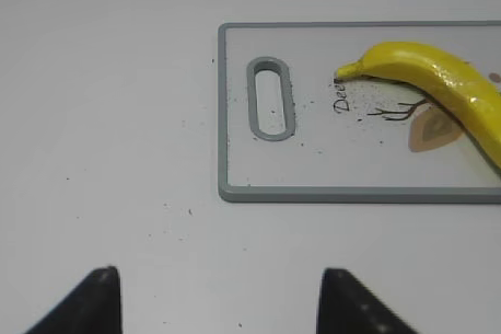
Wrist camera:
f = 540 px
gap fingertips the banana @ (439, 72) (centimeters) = 41
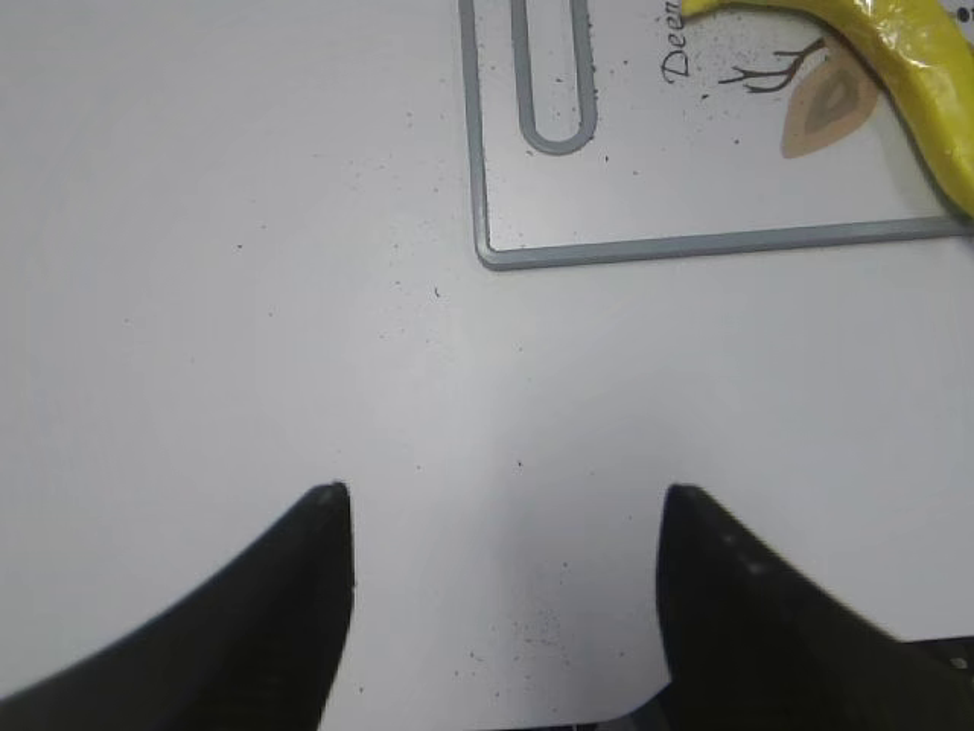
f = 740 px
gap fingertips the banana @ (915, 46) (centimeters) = 35
